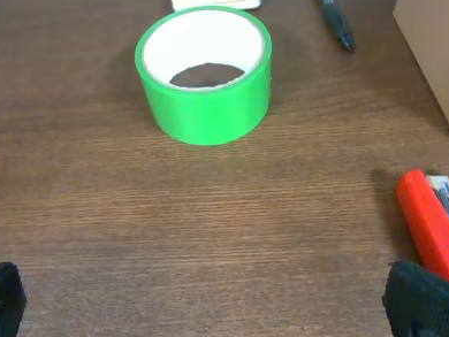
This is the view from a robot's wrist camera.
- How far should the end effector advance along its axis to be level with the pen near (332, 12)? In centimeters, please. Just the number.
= 26.6
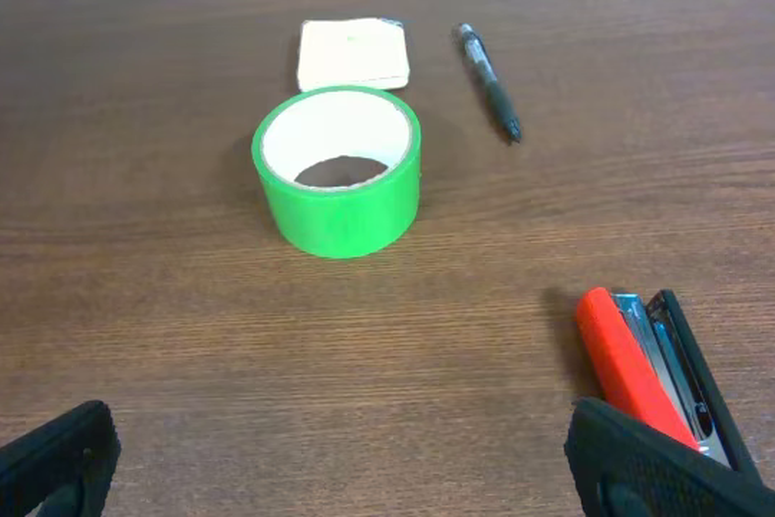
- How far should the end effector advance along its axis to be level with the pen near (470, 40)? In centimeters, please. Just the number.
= 32.5
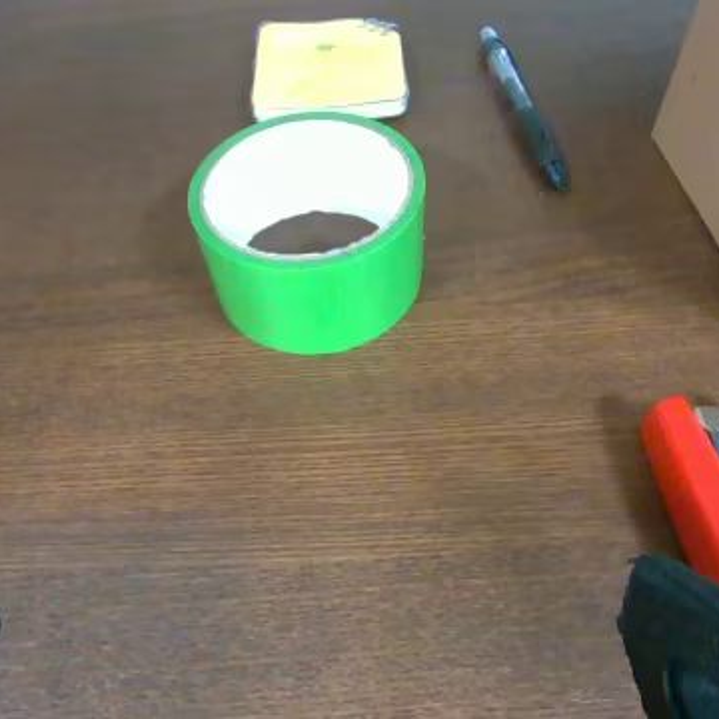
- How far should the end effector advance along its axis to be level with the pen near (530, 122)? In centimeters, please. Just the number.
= 26.5
